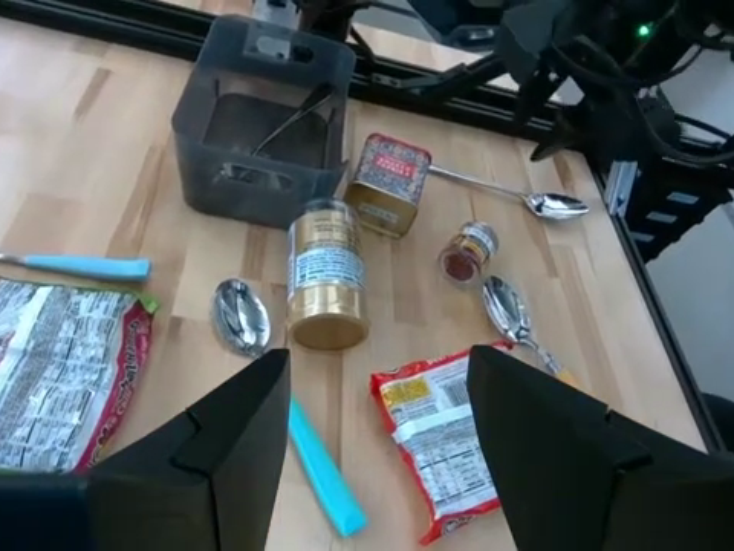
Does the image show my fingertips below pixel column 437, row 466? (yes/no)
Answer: no
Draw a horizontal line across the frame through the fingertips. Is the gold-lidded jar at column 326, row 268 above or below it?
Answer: above
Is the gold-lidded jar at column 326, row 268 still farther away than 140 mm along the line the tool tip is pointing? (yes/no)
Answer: yes
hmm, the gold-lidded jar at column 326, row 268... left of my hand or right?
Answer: left
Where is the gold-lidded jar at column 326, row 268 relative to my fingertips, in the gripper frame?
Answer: 18 mm to the left, 58 mm down and 240 mm forward
